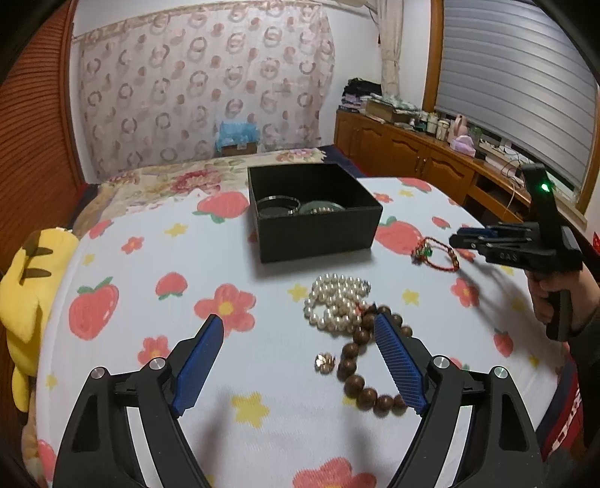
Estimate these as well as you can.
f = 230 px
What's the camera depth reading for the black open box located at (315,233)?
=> 8.8 inches
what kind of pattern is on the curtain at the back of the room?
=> it's a pale curtain with rows of ring shapes and smaller dots.
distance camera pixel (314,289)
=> 8.3 inches
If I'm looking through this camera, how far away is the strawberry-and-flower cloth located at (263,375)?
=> 5.9 inches
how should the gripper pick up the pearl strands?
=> close gently around the bunched pearls and lift slowly so the strands don't snag or snap.
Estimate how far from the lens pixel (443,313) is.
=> 7.7 inches
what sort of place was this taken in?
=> a room in a home
